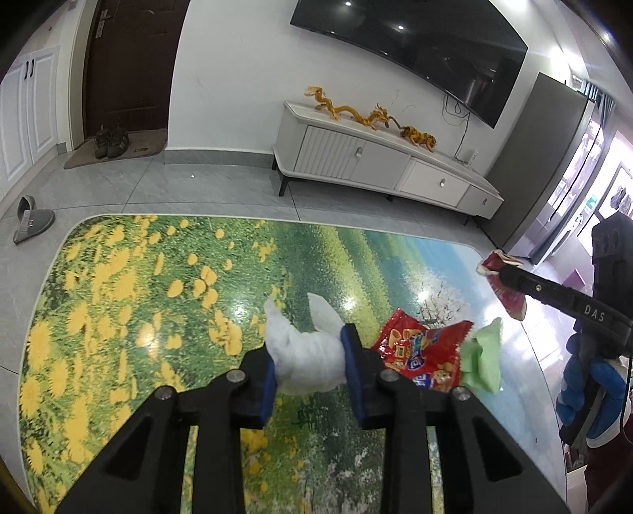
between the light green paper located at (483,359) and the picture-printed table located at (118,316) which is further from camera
light green paper

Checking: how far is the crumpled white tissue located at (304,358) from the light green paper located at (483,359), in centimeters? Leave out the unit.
16.0

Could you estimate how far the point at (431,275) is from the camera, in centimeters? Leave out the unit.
26.6

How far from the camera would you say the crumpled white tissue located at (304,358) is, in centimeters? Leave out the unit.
9.6

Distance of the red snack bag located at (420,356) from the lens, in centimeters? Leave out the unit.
14.6

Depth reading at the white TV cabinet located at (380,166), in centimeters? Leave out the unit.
112.2

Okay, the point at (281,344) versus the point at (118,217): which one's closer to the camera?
point at (281,344)

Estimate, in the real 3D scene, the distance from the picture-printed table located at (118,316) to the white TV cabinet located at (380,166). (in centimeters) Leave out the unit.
122.8

